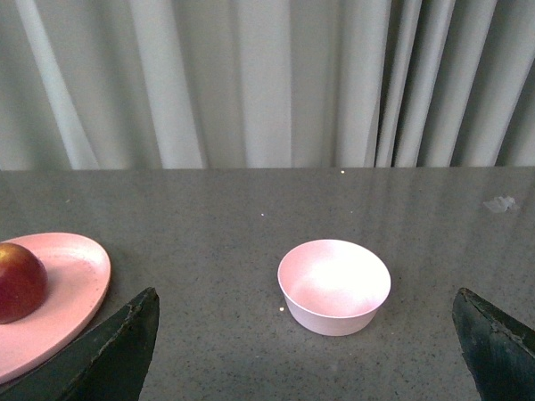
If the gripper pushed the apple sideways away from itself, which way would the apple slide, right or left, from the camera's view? left
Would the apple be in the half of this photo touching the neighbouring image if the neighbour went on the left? yes
